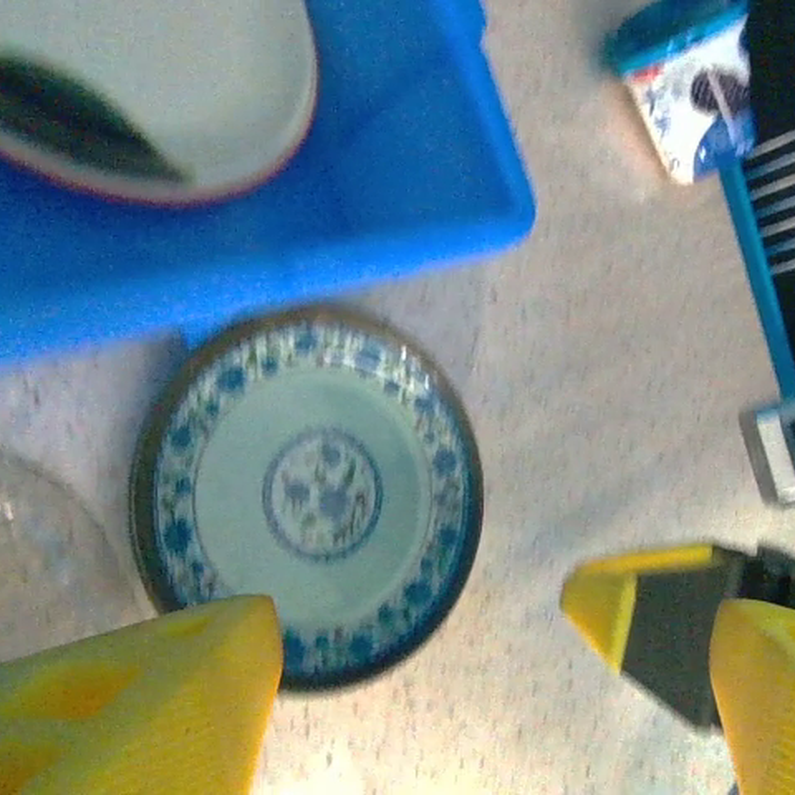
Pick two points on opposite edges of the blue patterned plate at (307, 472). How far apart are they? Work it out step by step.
Actual size ≈ 14.7 cm
Edges: (163, 399), (463, 585)
Size in the image = √((463 - 163)² + (585 - 399)²) = 353 px
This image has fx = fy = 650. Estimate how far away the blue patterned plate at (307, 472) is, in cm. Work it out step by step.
Depth = focal length × actual size / size in the image = 650 × 14.7 / 353 = 27.1 cm
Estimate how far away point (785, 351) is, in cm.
60.7
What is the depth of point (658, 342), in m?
0.455
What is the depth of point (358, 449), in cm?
27.8
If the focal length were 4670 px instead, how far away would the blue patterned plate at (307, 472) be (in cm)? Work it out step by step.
Depth = focal length × actual size / size in the image = 4670 × 14.7 / 353 = 194.5 cm
